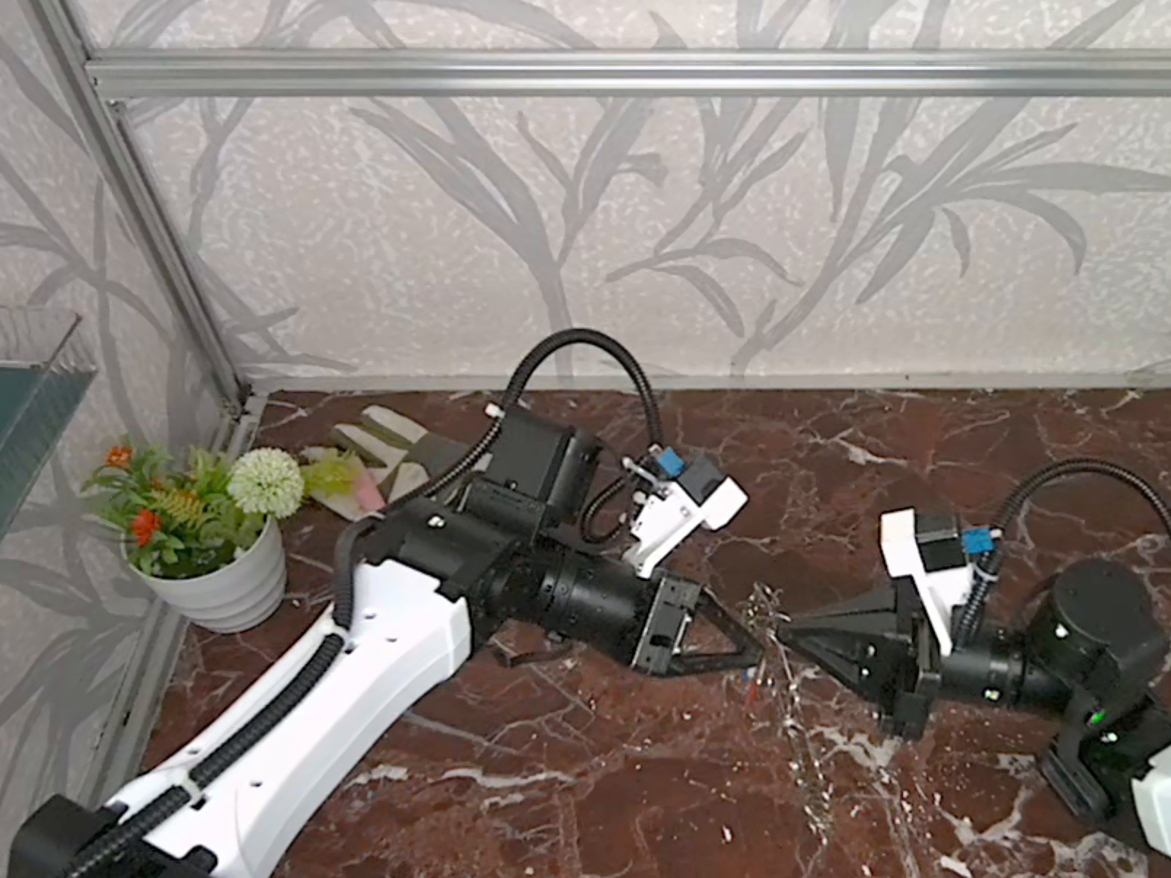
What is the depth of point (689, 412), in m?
1.23
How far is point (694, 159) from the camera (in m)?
1.06
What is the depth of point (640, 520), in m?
0.70
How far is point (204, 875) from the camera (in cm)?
42.2
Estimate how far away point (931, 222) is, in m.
1.13
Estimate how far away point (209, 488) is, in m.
0.95
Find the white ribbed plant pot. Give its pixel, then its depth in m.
(233, 597), 0.974 m
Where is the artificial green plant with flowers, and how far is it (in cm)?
(187, 511), 88.4 cm
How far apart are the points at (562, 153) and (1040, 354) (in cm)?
60.7
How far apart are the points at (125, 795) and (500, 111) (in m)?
0.75
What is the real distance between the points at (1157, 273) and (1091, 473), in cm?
62.4
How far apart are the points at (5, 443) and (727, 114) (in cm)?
66.9
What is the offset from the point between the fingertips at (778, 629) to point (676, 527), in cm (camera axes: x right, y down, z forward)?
-6.7, -6.8, -1.0
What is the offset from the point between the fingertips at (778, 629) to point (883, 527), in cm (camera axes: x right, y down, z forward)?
6.0, -7.0, -5.7
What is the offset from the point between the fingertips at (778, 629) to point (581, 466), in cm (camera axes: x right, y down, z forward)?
-12.5, -10.8, -4.8
